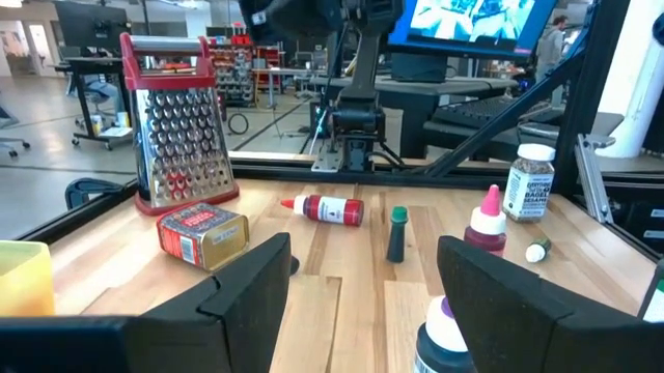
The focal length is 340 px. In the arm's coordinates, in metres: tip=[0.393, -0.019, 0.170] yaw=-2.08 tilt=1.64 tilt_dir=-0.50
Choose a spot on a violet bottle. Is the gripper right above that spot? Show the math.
Violet bottle: pixel (441, 337)
Where the gripper would land: below the picture
Gap right in the picture ≈ 0.046 m
Gap up in the picture ≈ 0.043 m
Picture right, in the arm's axes = (cos(yaw), sin(yaw)) = (cos(-2.08), sin(-2.08)) = (-0.487, -0.873)
Picture up, in the arm's axes = (-sin(yaw), cos(yaw)) = (0.873, -0.487)
Move = gap right × picture right + gap up × picture up = 0.046 × (-0.487, -0.873) + 0.043 × (0.873, -0.487) = (0.015, -0.061) m
Target = tip + move = (0.393, -0.019) + (0.015, -0.061) = (0.408, -0.080) m
Length of the move = √(0.015² + (-0.061)²) = 0.063 m
Lined up (within 0.02 m)? 0.063 ≥ 0.02, so no
